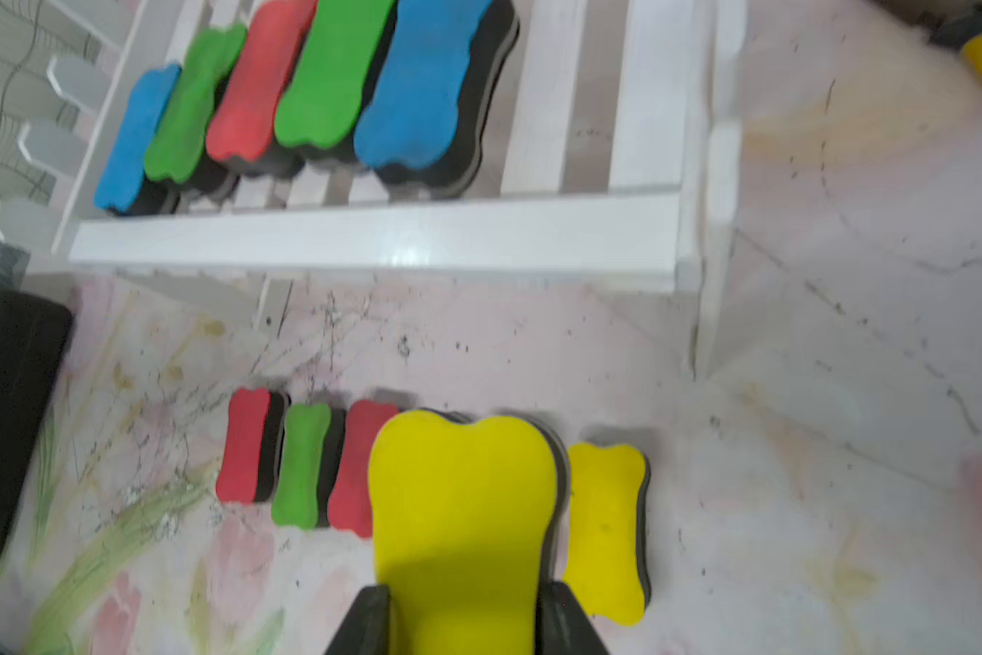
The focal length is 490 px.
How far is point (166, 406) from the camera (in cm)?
39.9
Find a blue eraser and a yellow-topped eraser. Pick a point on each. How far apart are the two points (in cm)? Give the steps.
Blue eraser: pixel (124, 174), depth ≈ 22.1 cm
Yellow-topped eraser: pixel (607, 572), depth ≈ 21.4 cm
Gap across the image ≈ 27.4 cm
Depth gap = 22.1 − 21.4 = 0.7 cm
Distance = √(gap across the image² + depth gap²) = √(27.4² + 0.7²) = 27.4 cm
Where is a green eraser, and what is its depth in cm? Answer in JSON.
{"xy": [313, 445], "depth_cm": 30.0}
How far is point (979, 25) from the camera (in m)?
0.21
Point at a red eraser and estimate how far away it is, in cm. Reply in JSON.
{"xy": [351, 509], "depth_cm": 28.0}
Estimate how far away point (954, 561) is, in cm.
18.4
